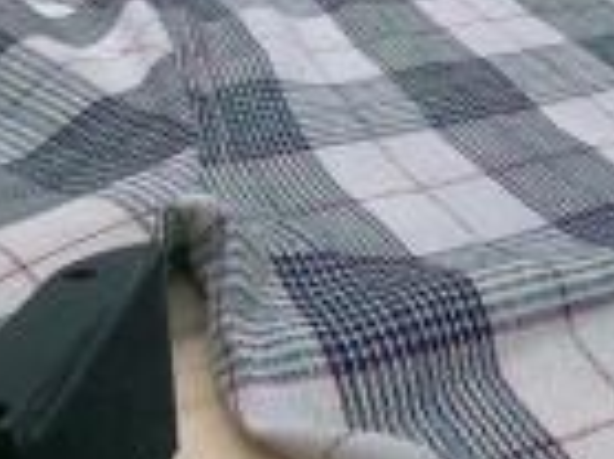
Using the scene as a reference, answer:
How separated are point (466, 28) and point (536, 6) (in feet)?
0.124

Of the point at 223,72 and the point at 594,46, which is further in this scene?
the point at 594,46

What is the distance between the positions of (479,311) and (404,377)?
2.2 cm

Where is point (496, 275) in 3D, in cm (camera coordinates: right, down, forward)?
(4.0, 1.0, 19.8)

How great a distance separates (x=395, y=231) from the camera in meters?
0.228

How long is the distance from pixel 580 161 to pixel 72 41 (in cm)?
16.2

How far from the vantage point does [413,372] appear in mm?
183

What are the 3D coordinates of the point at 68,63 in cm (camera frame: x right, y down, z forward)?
(-6.9, -4.9, 28.9)

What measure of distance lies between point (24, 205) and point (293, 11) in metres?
0.147

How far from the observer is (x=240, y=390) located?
17.9 centimetres

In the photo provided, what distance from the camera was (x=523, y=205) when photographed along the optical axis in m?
0.238

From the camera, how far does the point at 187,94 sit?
284mm

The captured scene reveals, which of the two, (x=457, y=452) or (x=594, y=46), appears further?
(x=594, y=46)

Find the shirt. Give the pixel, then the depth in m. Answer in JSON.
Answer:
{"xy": [567, 147], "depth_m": 0.263}

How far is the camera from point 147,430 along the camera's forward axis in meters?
0.092

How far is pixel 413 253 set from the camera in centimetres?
22.0

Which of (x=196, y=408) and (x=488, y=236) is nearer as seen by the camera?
(x=196, y=408)

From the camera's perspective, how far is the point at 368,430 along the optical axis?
0.574 feet
